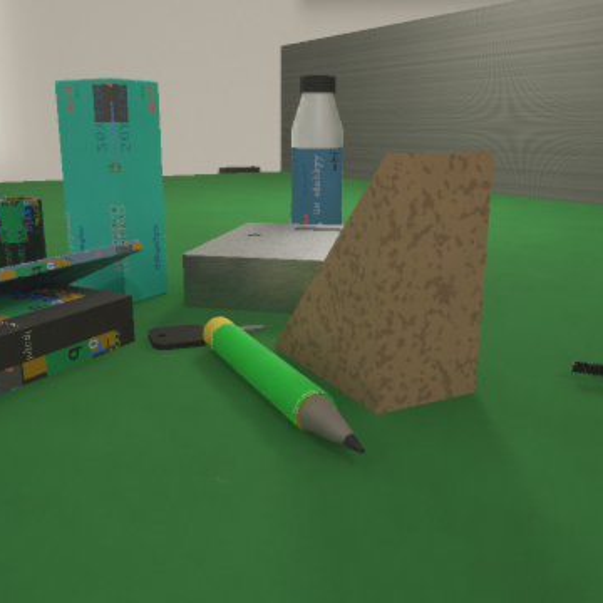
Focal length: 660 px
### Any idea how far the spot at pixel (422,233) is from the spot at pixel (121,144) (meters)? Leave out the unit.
0.202

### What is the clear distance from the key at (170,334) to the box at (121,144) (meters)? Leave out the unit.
0.059

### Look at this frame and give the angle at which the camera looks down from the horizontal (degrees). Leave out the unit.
15

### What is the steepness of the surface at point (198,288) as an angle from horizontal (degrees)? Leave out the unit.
90

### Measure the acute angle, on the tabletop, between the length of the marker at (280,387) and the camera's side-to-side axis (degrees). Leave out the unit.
64

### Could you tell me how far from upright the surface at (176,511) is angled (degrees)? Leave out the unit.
90

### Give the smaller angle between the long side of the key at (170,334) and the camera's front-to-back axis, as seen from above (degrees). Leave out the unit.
69

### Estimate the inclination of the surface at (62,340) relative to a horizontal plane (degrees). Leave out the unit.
90

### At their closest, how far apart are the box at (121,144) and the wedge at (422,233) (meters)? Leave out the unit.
0.113

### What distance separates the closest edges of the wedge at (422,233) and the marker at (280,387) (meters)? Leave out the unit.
0.017

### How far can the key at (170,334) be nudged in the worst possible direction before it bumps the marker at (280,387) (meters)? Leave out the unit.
0.005

